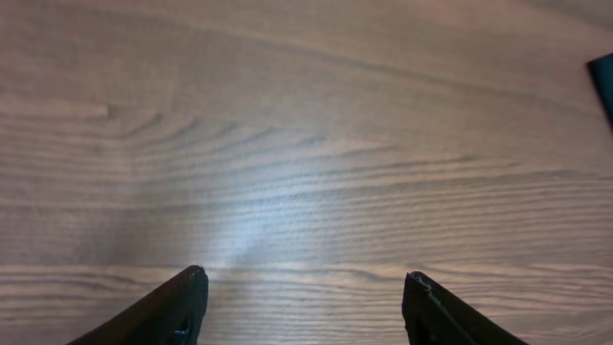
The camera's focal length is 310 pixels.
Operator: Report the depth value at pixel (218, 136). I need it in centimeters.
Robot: 27.0 cm
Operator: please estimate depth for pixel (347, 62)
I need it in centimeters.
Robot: 33.0 cm
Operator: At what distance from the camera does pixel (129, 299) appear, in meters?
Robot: 0.224 m
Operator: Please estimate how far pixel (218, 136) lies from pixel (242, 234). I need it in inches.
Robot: 3.4 in
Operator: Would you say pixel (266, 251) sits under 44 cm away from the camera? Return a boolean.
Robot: true
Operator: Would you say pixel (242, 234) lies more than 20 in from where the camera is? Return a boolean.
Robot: false
